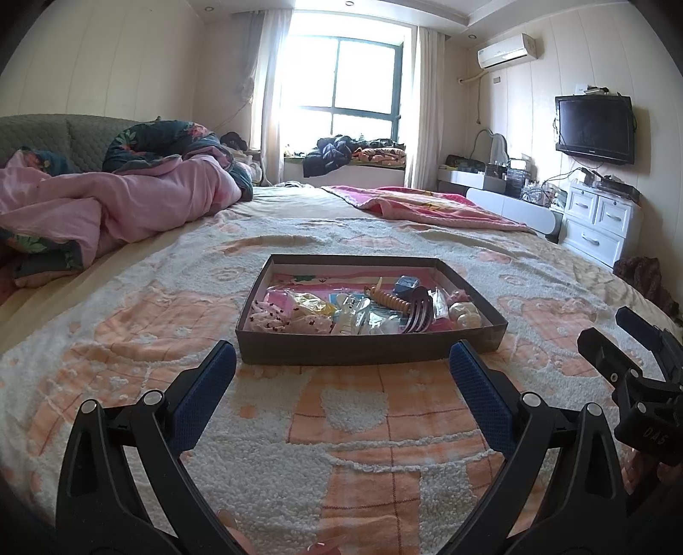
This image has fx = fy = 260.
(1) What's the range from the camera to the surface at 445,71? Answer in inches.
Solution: 94.2 inches.
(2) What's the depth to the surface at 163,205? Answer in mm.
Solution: 621 millimeters.
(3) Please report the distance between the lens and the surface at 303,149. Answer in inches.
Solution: 113.8 inches.
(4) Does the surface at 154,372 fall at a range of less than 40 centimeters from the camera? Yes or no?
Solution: Yes.
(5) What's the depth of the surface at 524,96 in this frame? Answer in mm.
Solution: 1673 millimeters.
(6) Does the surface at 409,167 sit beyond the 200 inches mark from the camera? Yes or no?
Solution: No.
